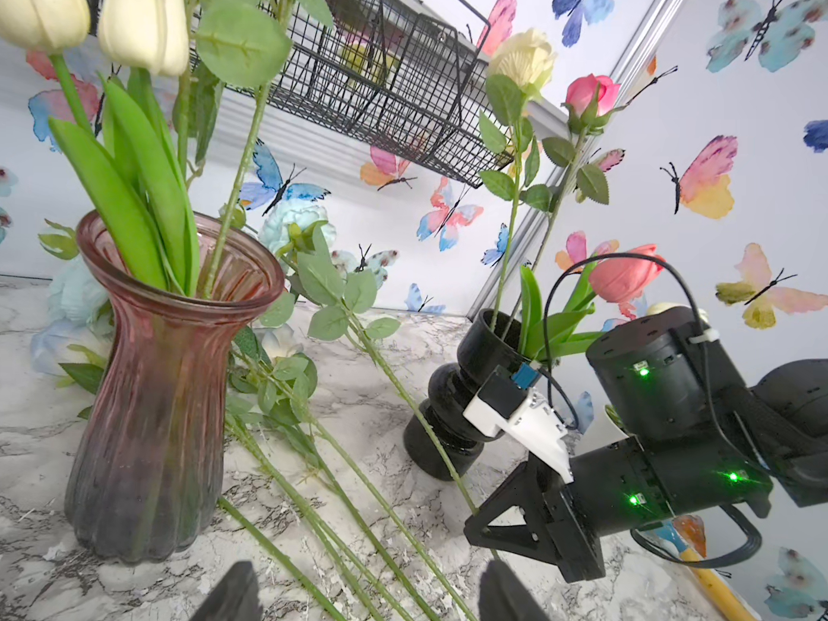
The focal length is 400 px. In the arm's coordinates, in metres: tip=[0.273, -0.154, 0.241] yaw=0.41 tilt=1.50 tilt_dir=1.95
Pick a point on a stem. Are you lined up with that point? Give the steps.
Stem: at (228, 507)
Spot straight below the gripper: below the image
Offset right in the image ≈ -0.031 m
Offset up in the image ≈ 0.168 m
Image right, in the arm's axes = (cos(yaw), sin(yaw)) = (cos(0.41), sin(0.41)) = (0.917, 0.399)
Image up, in the arm's axes = (-sin(yaw), cos(yaw)) = (-0.399, 0.917)
Move = offset right · image right + offset up · image up = -0.031 · (0.917, 0.399) + 0.168 · (-0.399, 0.917) = (-0.095, 0.142) m
Target = tip + move = (0.273, -0.154) + (-0.095, 0.142) = (0.178, -0.012) m
Length of the move = √((-0.095)² + 0.142²) = 0.171 m
Lined up (within 0.02 m)? 0.171 ≥ 0.02, so no
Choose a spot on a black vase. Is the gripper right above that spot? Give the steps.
Black vase: at (458, 378)
Spot straight below the gripper: below the image
Offset right in the image ≈ 0.165 m
Offset up in the image ≈ 0.313 m
Image right, in the arm's axes = (cos(yaw), sin(yaw)) = (cos(0.41), sin(0.41)) = (0.917, 0.399)
Image up, in the arm's axes = (-sin(yaw), cos(yaw)) = (-0.399, 0.917)
Move = offset right · image right + offset up · image up = 0.165 · (0.917, 0.399) + 0.313 · (-0.399, 0.917) = (0.026, 0.353) m
Target = tip + move = (0.273, -0.154) + (0.026, 0.353) = (0.299, 0.199) m
Length of the move = √(0.026² + 0.353²) = 0.354 m
Lined up (within 0.02 m)? 0.354 ≥ 0.02, so no
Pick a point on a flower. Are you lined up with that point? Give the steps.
Flower: at (42, 17)
Spot straight below the gripper: below the image
Offset right in the image ≈ -0.150 m
Offset up in the image ≈ 0.125 m
Image right, in the arm's axes = (cos(yaw), sin(yaw)) = (cos(0.41), sin(0.41)) = (0.917, 0.399)
Image up, in the arm's axes = (-sin(yaw), cos(yaw)) = (-0.399, 0.917)
Move = offset right · image right + offset up · image up = -0.150 · (0.917, 0.399) + 0.125 · (-0.399, 0.917) = (-0.187, 0.055) m
Target = tip + move = (0.273, -0.154) + (-0.187, 0.055) = (0.086, -0.099) m
Length of the move = √((-0.187)² + 0.055²) = 0.195 m
Lined up (within 0.02 m)? 0.195 ≥ 0.02, so no
